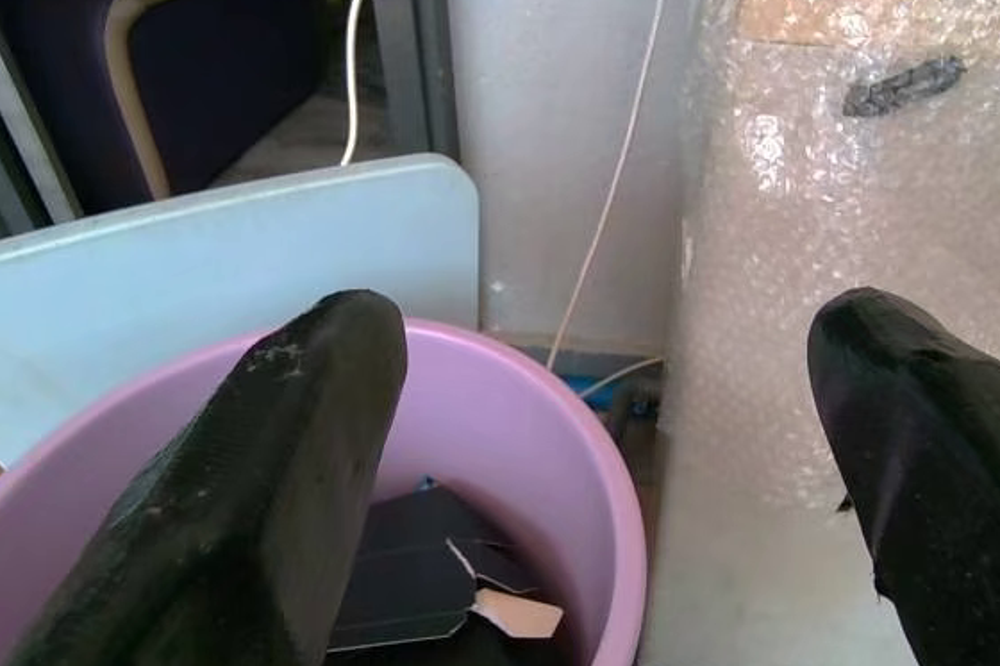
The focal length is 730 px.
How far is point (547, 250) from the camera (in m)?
1.027
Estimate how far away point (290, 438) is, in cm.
6.5
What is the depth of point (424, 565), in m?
0.407
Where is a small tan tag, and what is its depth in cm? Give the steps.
Location: (513, 611)
Opposite edges: (474, 607), (557, 627)
Span in pixels = sqrt((557 - 474)^2 + (627 - 607)^2) = 85 px
Physical span ≈ 4.6 cm
Distance from the camera = focal length * physical span / span in pixels = 730 * 4.6 / 85 = 39.5 cm
